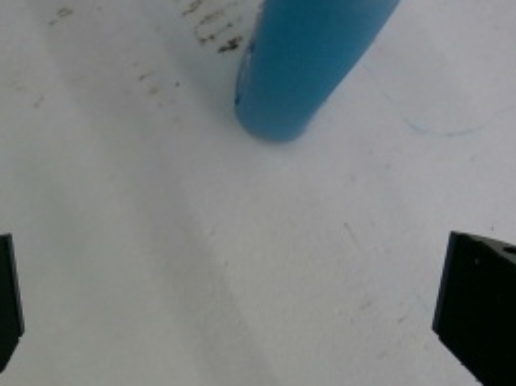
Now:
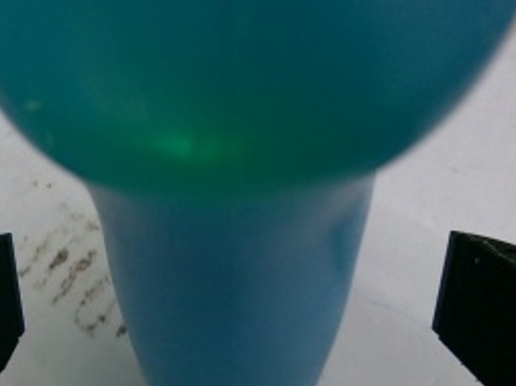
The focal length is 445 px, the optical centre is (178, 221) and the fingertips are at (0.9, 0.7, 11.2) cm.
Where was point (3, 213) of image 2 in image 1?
out of view
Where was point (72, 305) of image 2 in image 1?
[194, 21]
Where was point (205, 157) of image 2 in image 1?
out of view
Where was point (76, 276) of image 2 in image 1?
[202, 2]
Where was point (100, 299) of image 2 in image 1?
[215, 23]
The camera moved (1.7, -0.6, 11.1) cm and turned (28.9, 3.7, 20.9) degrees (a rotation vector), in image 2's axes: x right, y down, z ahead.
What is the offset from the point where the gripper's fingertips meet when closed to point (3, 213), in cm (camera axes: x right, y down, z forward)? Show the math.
Same point in image 1: out of view, so can't triangulate
Depth ≈ 21.4 cm
Right of the camera = (x - centre x) * depth / focal length = (3 - 178) * 21.4 / 445 = -8.4 cm
Down from the camera = (y - centre y) * depth / focal length = (213 - 221) * 21.4 / 445 = -0.4 cm
From the fingertips = (right, down, depth) - fingertips = (-8.4, -0.4, 21.4) - (0.9, 0.7, 11.2) = (-9.3, -1.1, 10.2) cm
Is that point where the fingertips would close? no
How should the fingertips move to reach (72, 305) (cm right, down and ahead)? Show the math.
Same point in image 1: (194, 21)
Lens distortion: small
Without the rotation = (194, 21) rotated by (-28.9, -3.7, -20.9) degrees = (138, 265)
Disparity in x = 138 - 72 = 66 px
Pixels from centre = 138 - 178 = -40 px
Depth = (focal length * move right - pixels from centre * move ahead) / disparity = (445 * 1.7 - (-40) * 11.1) / 66 = (756.5 - (-444)) / 66 = 1200.5 / 66 = 18.2 cm
Right of the camera = (x - centre x) * depth / focal length = (72 - 178) * 18.2 / 445 = -4.3 cm
Down from the camera = (y - centre y) * depth / focal length = (305 - 221) * 18.2 / 445 = 3.4 cm
From the fingertips = (right, down, depth) - fingertips = (-4.3, 3.4, 18.2) - (0.9, 0.7, 11.2) = (-5.2, 2.7, 7.0) cm
Is that point where the fingertips would close? no
